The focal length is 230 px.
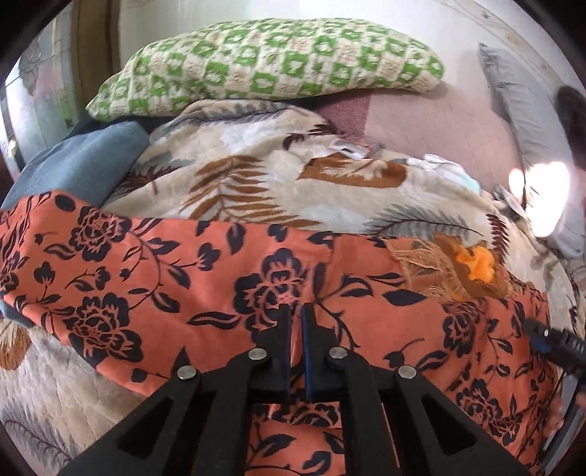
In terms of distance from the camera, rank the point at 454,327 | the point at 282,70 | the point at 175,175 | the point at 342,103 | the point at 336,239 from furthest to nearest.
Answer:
1. the point at 342,103
2. the point at 282,70
3. the point at 175,175
4. the point at 336,239
5. the point at 454,327

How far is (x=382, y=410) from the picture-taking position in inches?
1.85

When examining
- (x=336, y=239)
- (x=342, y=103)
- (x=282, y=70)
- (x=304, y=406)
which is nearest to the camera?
(x=304, y=406)

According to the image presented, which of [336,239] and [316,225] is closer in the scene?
[336,239]

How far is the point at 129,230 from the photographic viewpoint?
182mm

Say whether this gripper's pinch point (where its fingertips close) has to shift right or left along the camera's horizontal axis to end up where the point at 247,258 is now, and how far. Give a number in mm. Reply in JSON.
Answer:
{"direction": "left", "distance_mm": 37}

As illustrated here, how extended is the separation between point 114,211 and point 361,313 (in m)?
0.28

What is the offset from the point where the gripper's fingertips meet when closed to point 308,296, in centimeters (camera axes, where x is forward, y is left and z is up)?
(3.7, -1.3, 0.1)

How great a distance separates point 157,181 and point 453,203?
44.8cm

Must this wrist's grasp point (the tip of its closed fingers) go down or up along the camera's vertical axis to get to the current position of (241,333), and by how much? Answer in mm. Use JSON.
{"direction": "down", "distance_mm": 22}

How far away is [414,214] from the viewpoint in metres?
0.27

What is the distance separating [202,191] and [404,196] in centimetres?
27.3

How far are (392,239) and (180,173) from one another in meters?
0.26

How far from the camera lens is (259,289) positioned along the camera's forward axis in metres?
0.17

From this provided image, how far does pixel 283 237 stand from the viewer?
19.8cm

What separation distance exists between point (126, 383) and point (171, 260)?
11.1 centimetres

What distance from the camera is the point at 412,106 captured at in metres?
0.32

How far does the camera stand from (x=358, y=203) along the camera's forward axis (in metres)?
0.27

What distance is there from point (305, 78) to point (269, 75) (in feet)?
0.19

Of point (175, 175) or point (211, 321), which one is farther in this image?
point (175, 175)

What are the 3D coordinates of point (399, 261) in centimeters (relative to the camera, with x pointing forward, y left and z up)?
(19.6, -10.1, -0.8)

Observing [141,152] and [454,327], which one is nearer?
[454,327]

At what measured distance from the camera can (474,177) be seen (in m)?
0.35

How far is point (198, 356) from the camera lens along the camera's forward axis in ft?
0.43

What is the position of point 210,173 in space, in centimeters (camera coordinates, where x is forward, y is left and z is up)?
(24.7, 9.8, 9.6)

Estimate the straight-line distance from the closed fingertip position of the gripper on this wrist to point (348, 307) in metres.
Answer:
0.05

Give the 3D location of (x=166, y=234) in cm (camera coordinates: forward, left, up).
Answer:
(18.8, 11.9, 1.6)
